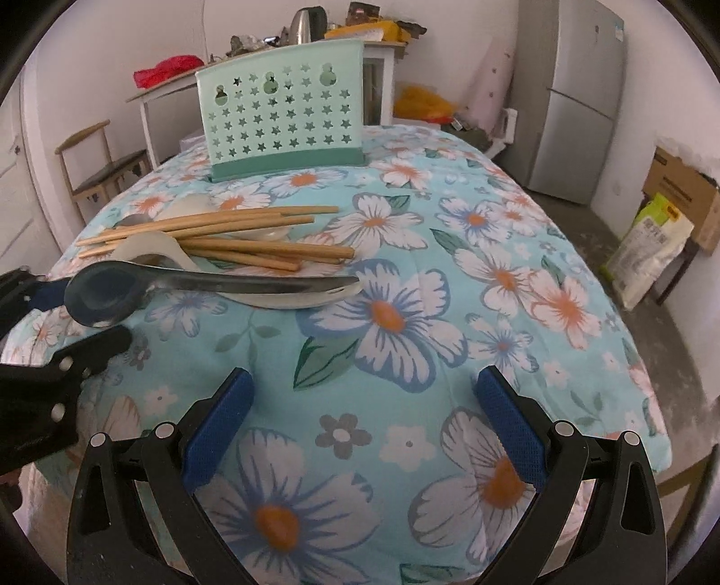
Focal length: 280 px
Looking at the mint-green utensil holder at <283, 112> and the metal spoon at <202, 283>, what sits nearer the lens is the metal spoon.
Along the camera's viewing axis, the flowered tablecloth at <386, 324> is 0.124 m out.
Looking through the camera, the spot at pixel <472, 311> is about 0.135 m away.
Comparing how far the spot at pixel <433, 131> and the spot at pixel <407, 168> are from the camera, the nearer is the spot at pixel <407, 168>.
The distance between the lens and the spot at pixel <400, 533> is 0.062 m.
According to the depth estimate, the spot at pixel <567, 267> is 0.181 m from the camera.
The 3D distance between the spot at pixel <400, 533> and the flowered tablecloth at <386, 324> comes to 0.087 m.
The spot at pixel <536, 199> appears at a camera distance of 1.463 m.
